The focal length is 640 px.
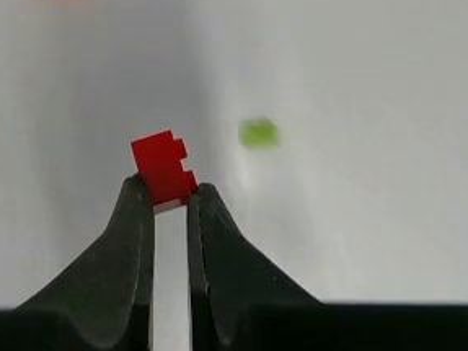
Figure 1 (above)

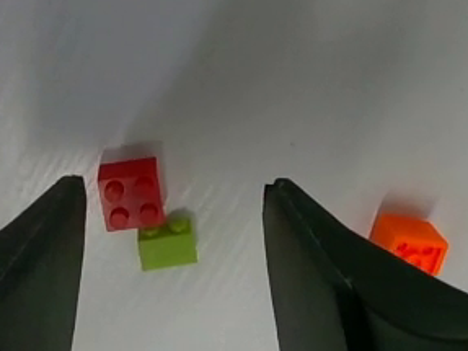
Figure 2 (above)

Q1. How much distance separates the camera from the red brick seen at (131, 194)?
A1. approximately 6.8 inches

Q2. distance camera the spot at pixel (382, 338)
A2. approximately 2.7 inches

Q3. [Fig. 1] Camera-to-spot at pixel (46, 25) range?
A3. approximately 11.6 inches

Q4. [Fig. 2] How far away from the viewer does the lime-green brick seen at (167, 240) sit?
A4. approximately 7.1 inches

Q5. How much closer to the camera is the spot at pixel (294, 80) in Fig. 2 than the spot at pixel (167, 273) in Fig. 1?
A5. 5.4 inches

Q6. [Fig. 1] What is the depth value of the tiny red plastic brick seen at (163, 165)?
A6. approximately 5.9 inches

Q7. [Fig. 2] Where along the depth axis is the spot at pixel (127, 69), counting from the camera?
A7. approximately 6.4 inches

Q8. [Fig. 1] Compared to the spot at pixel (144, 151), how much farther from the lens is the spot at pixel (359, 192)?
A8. approximately 6.4 inches

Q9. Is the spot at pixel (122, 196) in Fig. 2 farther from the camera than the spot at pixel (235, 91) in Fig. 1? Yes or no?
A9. no

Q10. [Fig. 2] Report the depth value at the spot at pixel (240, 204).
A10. approximately 7.2 inches

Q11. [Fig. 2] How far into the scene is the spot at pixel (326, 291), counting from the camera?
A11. approximately 3.6 inches

